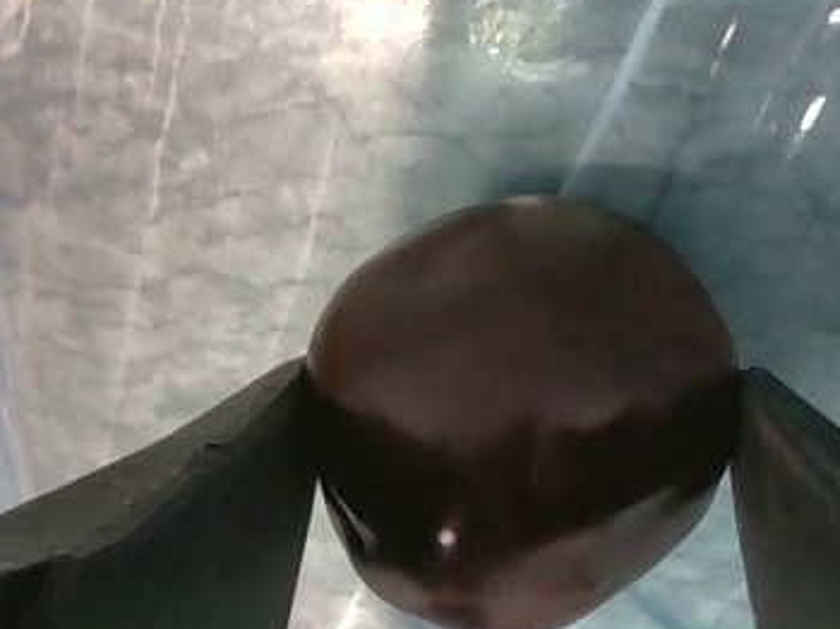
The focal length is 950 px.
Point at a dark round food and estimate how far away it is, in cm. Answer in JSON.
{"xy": [524, 406], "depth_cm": 12.1}
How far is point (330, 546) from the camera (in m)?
0.24
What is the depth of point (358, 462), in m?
0.13
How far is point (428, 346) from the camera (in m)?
0.12
